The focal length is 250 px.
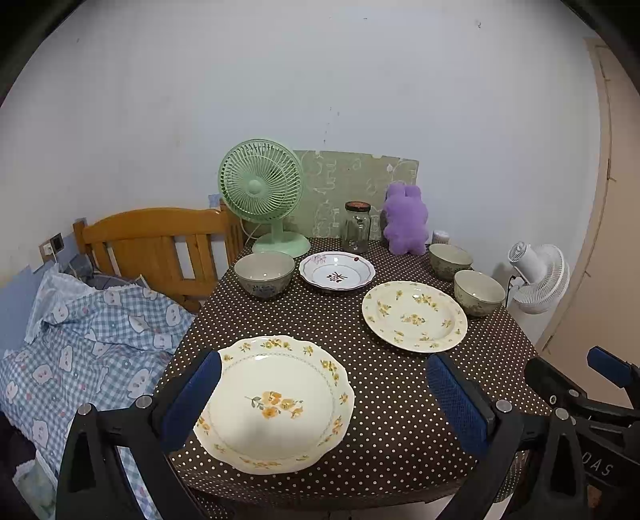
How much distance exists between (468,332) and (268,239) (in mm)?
582

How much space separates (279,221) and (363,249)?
253mm

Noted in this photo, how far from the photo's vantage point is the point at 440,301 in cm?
46.3

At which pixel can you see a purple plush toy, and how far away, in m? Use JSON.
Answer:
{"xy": [405, 220], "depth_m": 0.670}

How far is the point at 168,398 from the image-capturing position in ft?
0.216

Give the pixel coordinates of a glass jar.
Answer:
(357, 228)

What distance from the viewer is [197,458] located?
212 mm

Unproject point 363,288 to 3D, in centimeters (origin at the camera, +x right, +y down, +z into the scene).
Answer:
(9.2, 2.3, 55.0)

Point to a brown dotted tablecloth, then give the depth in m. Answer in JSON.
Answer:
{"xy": [384, 384], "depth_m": 0.330}

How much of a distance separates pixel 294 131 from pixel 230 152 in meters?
0.237

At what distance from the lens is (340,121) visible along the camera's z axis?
618 mm

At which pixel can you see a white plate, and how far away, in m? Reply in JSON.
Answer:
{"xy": [337, 271], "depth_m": 0.597}

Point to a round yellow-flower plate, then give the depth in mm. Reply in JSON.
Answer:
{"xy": [414, 316], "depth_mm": 455}

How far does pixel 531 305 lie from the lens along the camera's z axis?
0.637 meters

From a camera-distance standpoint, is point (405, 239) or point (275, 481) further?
point (405, 239)

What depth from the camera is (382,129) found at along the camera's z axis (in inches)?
24.61

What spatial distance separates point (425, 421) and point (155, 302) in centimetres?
94.7

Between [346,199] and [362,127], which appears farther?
[346,199]

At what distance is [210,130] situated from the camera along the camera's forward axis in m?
0.616

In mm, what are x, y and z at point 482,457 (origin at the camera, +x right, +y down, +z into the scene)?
(49, 55, 48)

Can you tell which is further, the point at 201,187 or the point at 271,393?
the point at 201,187

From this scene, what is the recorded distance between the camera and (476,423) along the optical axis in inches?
2.37

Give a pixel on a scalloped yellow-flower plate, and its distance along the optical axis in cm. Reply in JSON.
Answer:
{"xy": [276, 404], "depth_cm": 29.1}
